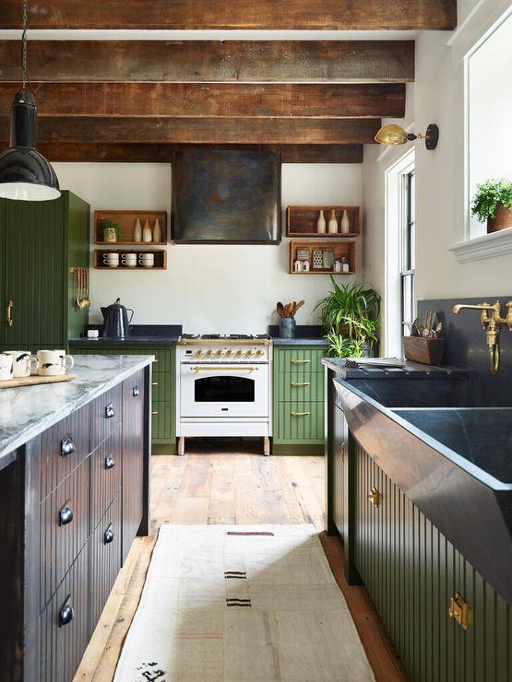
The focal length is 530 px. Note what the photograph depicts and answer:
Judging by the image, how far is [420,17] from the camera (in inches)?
101

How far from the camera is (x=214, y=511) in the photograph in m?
3.16

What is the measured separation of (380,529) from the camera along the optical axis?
1814mm

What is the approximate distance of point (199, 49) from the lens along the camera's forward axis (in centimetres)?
318

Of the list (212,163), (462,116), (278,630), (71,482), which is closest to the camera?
(71,482)

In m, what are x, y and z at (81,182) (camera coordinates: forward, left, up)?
(5.05, 1.67, 1.51)

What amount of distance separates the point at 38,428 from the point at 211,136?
3.80m

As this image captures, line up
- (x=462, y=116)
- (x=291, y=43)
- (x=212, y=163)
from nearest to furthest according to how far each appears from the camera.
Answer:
(x=462, y=116), (x=291, y=43), (x=212, y=163)

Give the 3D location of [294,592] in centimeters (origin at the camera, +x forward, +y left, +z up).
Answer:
(222, -16, -106)

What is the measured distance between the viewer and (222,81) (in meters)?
3.21

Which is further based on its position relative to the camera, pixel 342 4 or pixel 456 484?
pixel 342 4

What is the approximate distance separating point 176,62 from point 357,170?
2393 mm

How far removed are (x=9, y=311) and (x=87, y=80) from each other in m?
2.08

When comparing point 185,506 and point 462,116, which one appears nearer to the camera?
point 462,116

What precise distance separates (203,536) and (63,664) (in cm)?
143

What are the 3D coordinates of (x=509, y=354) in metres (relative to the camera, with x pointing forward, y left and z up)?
(1.92, -0.92, -0.05)

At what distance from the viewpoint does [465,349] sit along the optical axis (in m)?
2.35

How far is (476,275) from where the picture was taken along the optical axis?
2350 mm

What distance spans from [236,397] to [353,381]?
2.41m

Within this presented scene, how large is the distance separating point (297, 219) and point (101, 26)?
2748 millimetres

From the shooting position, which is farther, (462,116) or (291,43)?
(291,43)

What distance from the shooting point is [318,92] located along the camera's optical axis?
12.3 ft

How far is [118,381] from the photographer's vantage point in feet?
6.51
